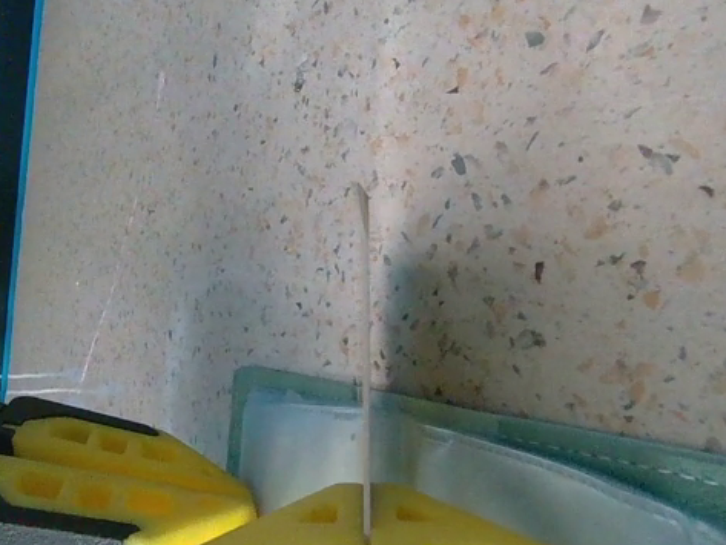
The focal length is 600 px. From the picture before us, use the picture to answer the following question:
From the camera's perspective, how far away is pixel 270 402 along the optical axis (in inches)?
6.30

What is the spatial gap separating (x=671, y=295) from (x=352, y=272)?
0.076 meters

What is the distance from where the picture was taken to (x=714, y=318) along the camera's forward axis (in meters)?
0.082

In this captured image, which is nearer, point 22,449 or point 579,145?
point 579,145

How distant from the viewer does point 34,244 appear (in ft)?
1.572

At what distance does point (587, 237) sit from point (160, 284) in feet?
0.636

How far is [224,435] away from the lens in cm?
19.2

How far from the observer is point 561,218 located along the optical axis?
102 millimetres

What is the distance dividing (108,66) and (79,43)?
0.090 m

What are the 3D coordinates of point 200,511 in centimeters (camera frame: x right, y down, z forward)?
(-3.7, 5.5, 13.6)

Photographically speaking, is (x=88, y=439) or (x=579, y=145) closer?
(x=579, y=145)

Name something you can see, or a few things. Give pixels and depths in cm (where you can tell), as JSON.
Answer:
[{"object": "card holder", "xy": [725, 485], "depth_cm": 7.8}, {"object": "gold card", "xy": [366, 343]}]

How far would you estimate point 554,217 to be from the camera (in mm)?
103

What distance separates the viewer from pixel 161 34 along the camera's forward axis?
271 mm

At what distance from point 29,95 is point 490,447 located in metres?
0.673

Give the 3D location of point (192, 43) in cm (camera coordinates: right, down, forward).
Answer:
(-6.8, -9.1, 24.1)

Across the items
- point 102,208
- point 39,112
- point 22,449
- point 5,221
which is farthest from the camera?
point 5,221

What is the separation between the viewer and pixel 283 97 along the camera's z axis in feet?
0.592
